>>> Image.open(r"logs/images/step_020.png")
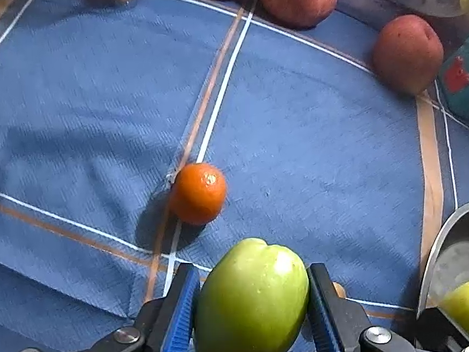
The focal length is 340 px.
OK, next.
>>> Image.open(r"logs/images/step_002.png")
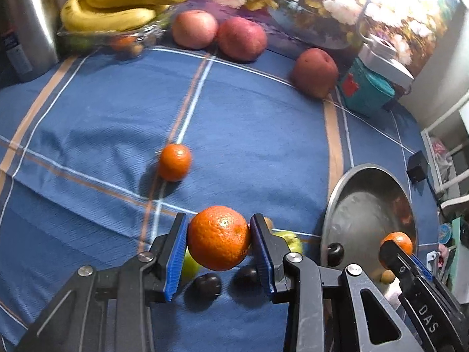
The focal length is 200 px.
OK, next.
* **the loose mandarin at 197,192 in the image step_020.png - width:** 1.2 inches.
